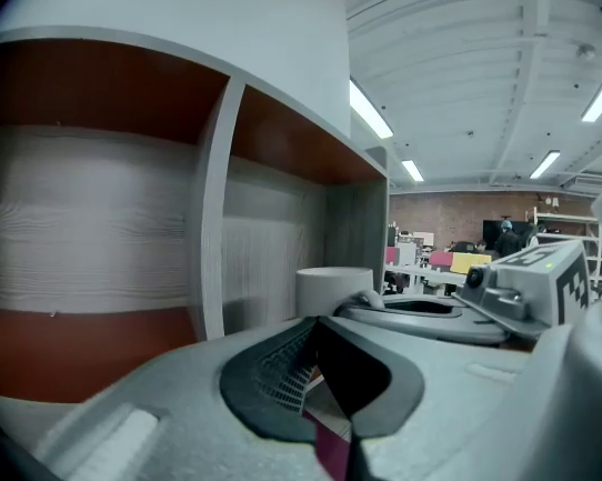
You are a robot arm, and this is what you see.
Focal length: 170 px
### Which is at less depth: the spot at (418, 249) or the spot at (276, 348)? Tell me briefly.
Going with the spot at (276, 348).

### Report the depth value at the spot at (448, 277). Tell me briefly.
Roughly 1.37m from the viewpoint.

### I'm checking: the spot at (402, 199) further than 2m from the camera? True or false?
True

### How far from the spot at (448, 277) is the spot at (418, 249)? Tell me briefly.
About 0.60m, straight-line.

